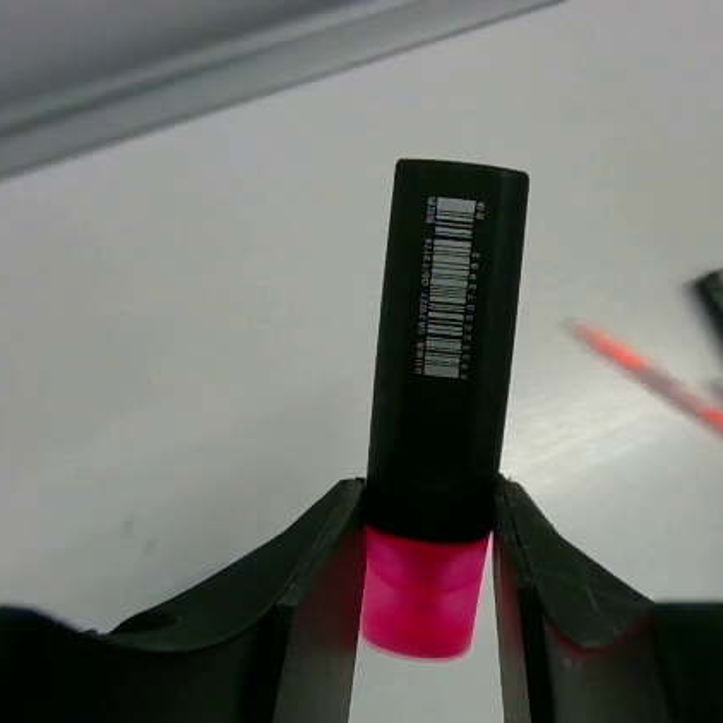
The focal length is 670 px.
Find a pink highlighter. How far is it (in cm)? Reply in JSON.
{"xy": [458, 213], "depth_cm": 11.9}
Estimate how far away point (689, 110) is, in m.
0.442
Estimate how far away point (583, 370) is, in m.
0.411
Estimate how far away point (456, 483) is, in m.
0.129
